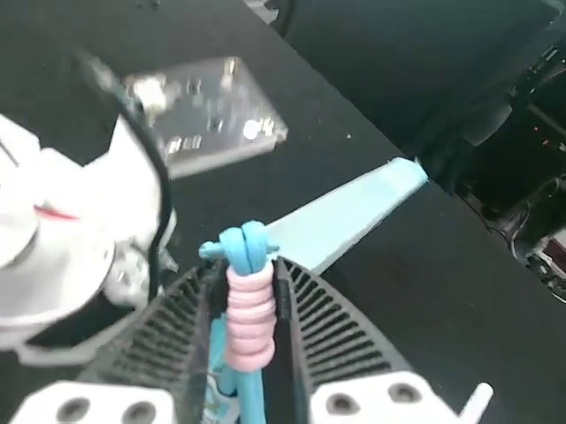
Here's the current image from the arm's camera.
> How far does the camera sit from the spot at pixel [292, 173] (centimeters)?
40.5 cm.
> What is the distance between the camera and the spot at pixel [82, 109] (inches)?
14.7 in.
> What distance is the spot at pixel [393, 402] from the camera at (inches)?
2.9 in.
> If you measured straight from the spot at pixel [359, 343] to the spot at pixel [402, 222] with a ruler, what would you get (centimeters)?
34.0 cm.
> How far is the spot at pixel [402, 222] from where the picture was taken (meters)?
0.414 m.
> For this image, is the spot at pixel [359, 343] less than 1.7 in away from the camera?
Nope.
